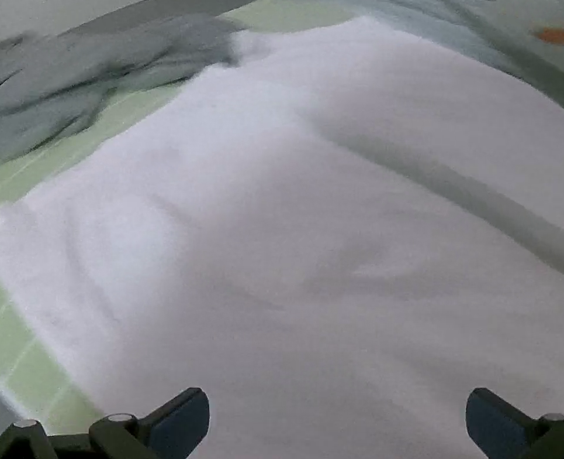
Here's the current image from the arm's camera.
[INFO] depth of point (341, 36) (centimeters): 61.0
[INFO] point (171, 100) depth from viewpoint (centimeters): 44.7
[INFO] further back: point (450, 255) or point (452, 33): point (452, 33)
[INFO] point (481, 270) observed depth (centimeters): 32.4
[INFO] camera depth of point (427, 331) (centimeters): 28.4
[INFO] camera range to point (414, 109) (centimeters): 48.0
